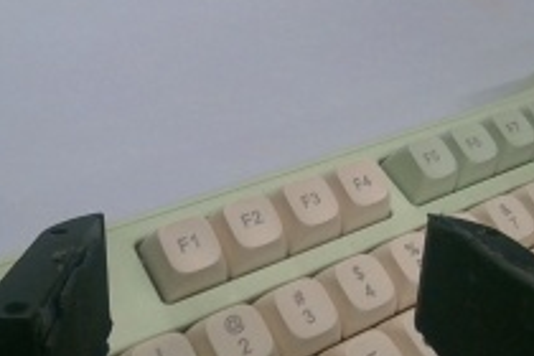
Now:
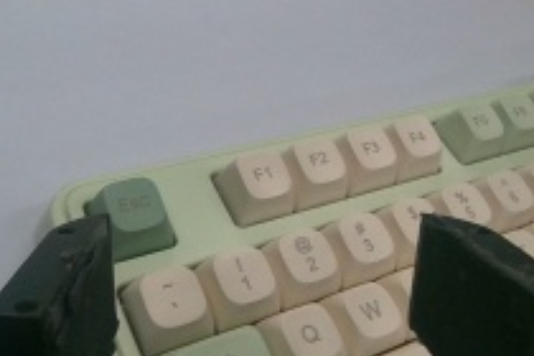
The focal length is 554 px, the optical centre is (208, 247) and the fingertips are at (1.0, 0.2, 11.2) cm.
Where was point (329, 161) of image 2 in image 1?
[263, 220]
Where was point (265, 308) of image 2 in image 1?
out of view
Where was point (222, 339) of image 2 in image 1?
out of view
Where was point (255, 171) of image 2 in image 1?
[179, 241]
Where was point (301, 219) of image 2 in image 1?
[236, 288]
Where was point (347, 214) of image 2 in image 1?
[287, 278]
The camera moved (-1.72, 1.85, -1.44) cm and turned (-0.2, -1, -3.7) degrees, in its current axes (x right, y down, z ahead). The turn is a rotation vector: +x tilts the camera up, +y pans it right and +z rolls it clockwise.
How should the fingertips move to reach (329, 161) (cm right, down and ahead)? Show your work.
In image 1: (263, 220)
Lens distortion: small
Without the rotation = (263, 220) rotated by (0.2, 1, 3.7) degrees = (274, 222)
Shift in y = 222 - 161 = 61 px
Pixels from centre = 222 - 247 = -25 px
Depth = (focal length * move down - pixels from centre * move ahead) / shift = (554 * 1.85 - (-25) * (-1.44)) / 61 = (1024.9 - 36) / 61 = 988.9 / 61 = 16.2 cm
Right of the camera = (x - centre x) * depth / focal length = (329 - 208) * 16.2 / 554 = 3.5 cm
Down from the camera = (y - centre y) * depth / focal length = (161 - 247) * 16.2 / 554 = -2.5 cm
Offset = (right, down, depth) - fingertips = (3.5, -2.5, 16.2) - (1.0, 0.2, 11.2) = (2.5, -2.7, 5.0) cm
Is that point where the fingertips would close? no
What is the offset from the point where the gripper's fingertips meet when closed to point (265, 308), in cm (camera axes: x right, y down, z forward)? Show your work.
In image 1: out of view, so can't triangulate
Estimated depth: about 13.5 cm
Right of the camera = (x - centre x) * depth / focal length = (265 - 208) * 13.5 / 554 = 1.4 cm
Down from the camera = (y - centre y) * depth / focal length = (308 - 247) * 13.5 / 554 = 1.5 cm
Offset = (right, down, depth) - fingertips = (1.4, 1.5, 13.5) - (1.0, 0.2, 11.2) = (0.4, 1.3, 2.3) cm
Is that point where the fingertips would close? no
